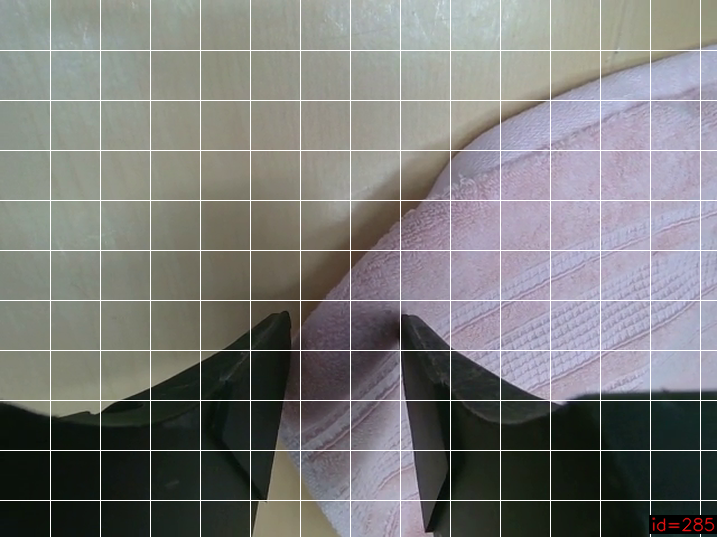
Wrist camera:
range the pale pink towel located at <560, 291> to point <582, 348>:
2.9 centimeters.
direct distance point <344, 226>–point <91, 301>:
8.4 centimeters.
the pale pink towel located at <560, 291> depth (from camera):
17.4 centimeters.
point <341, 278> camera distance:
15.8 centimeters.
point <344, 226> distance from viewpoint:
15.0 centimeters.
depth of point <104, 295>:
13.6 centimeters.
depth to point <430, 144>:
14.7 centimeters.
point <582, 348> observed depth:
18.3 centimeters.
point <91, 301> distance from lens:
13.5 centimeters.
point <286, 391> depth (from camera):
14.6 centimeters.
